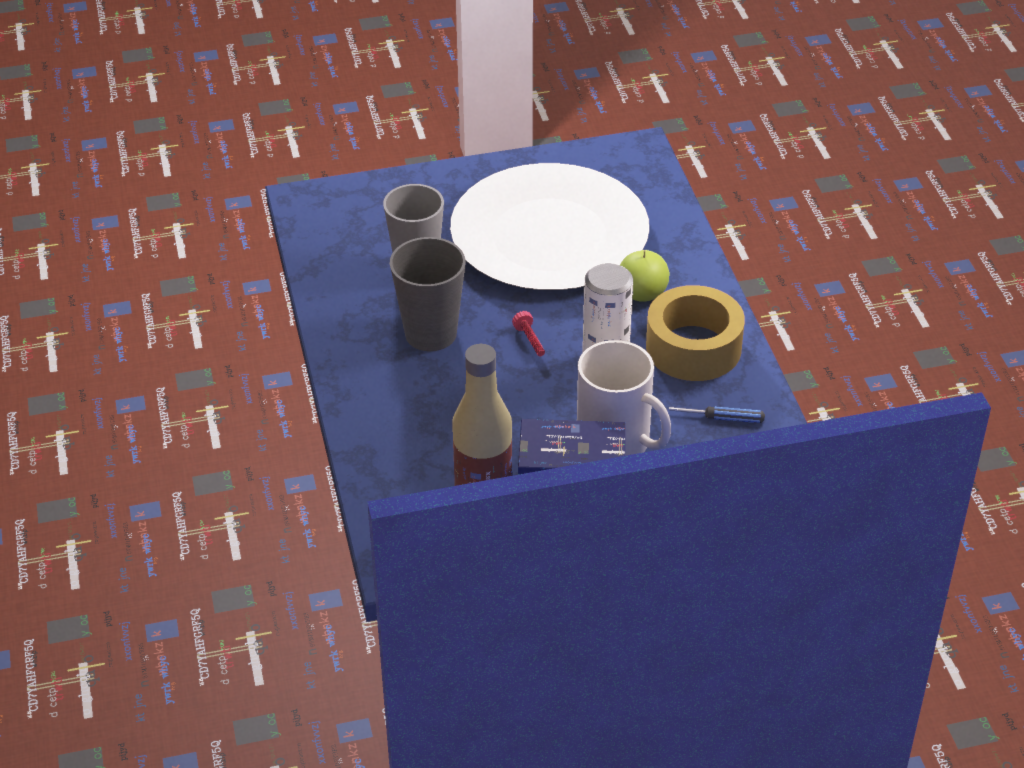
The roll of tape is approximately 0.11 m in width.
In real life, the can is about 0.09 m long.
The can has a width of 0.05 m.
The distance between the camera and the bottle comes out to 1.93 m.
